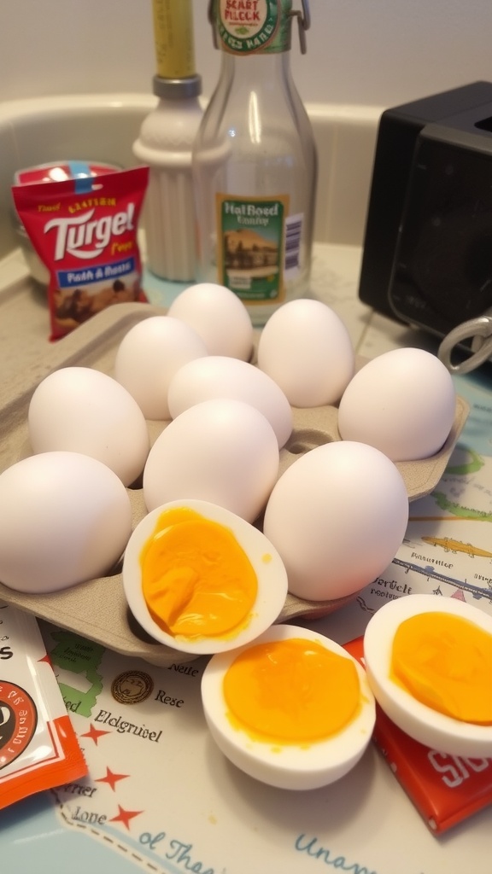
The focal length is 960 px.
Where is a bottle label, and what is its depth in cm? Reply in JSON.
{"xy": [256, 246], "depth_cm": 46.8}
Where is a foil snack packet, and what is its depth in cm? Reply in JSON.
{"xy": [85, 241], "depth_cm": 47.0}
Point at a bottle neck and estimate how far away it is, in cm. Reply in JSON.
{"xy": [256, 66], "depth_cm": 45.4}
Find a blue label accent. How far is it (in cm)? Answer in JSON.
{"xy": [95, 274], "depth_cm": 47.8}
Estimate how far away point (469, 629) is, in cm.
32.0
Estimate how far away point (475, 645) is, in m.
0.315
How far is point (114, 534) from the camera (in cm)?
33.7
